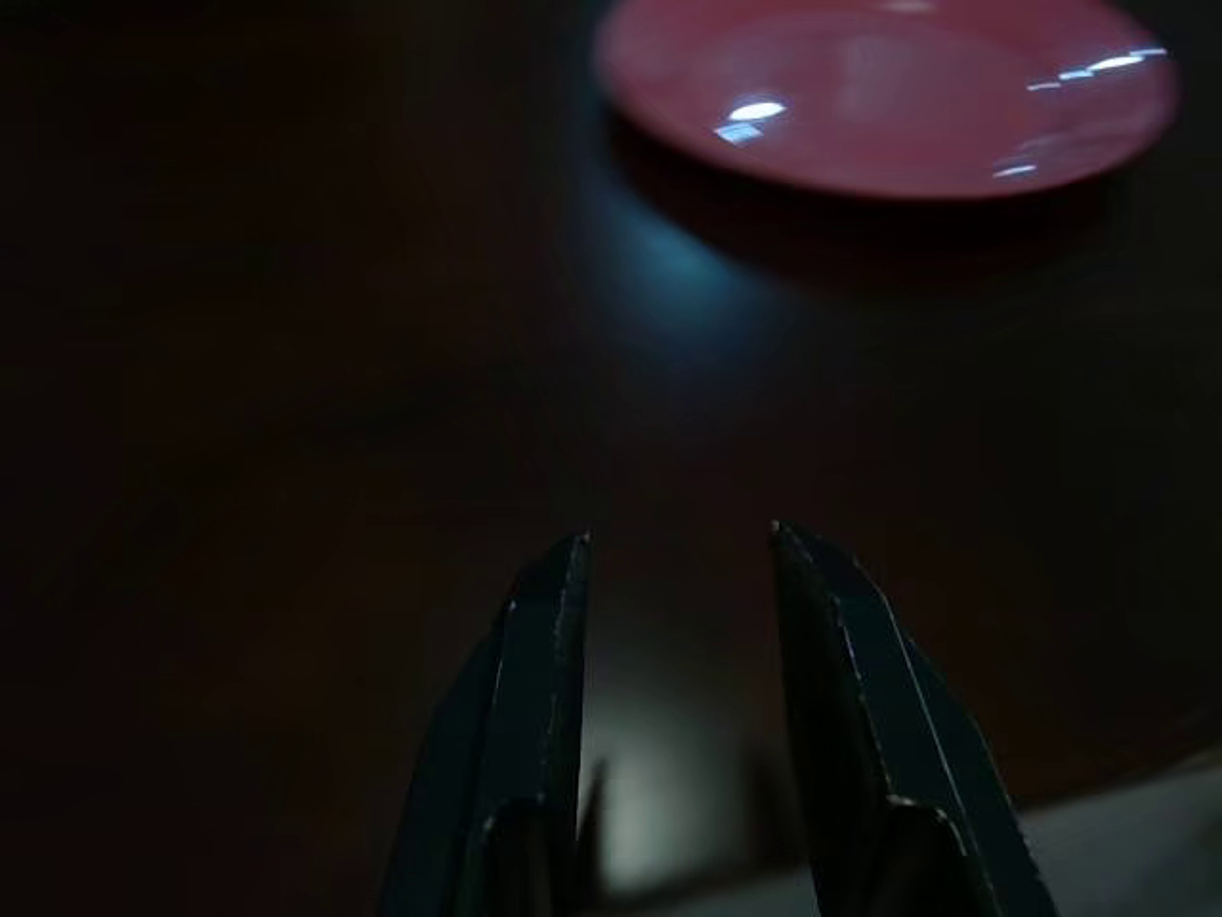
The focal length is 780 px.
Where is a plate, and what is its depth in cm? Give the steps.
Location: (1024, 90)
Edge pixels: (613, 99), (1175, 99)
Size in pixels = 1175 − 613 = 562 px
Physical size ≈ 18.7 cm
Depth = focal length × physical size / size in pixels = 780 × 18.7 / 562 = 26.0 cm
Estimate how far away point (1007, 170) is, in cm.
24.1
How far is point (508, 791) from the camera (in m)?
0.064
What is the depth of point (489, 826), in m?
0.063
